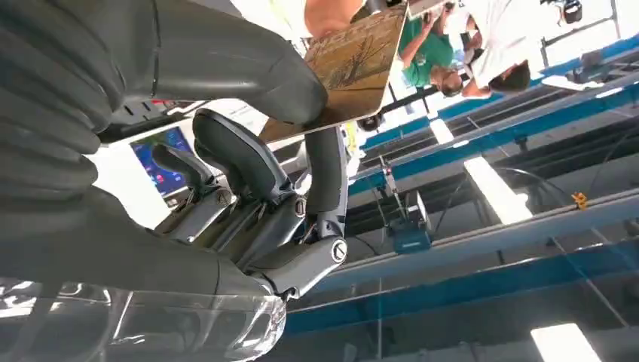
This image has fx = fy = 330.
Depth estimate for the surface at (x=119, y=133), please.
About 126.7 cm.
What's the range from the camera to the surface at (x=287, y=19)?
About 87.3 cm.
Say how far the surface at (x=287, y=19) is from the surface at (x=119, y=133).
About 83.9 cm.
